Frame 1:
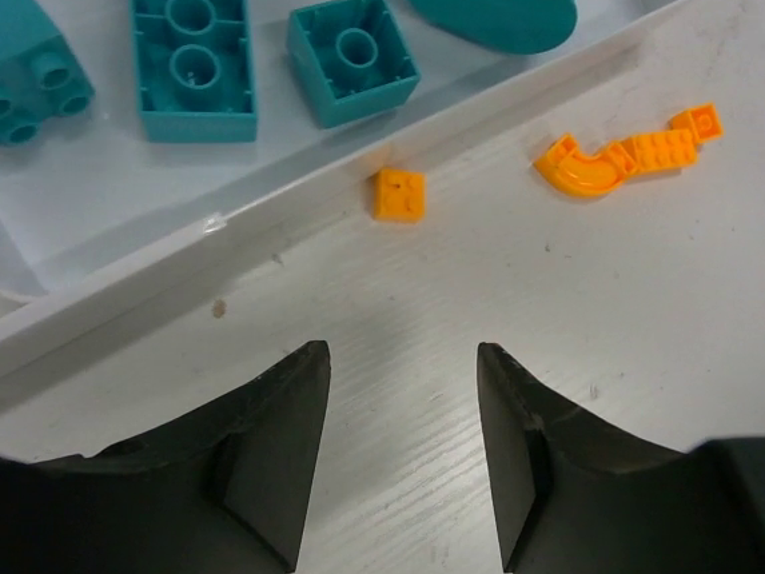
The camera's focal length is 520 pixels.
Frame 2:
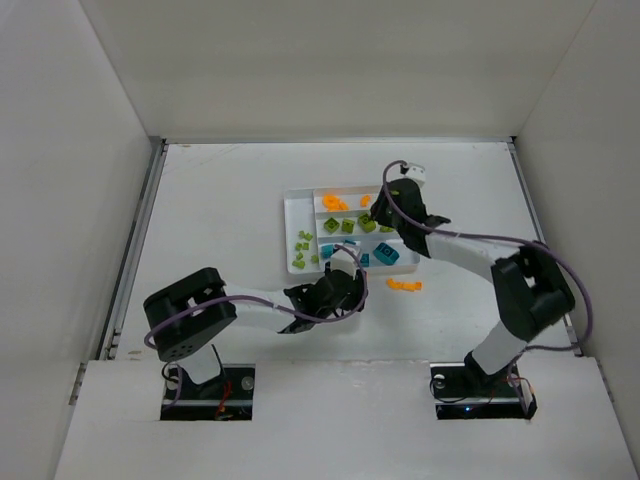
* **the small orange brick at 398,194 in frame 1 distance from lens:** 18 cm
